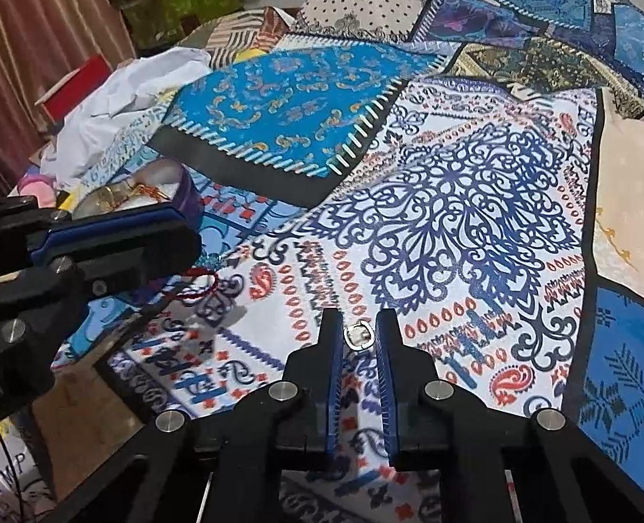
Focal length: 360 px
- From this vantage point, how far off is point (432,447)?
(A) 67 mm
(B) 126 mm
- A
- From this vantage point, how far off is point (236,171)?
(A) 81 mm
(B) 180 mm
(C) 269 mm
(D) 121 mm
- C
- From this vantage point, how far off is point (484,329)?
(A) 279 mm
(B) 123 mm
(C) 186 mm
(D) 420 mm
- B
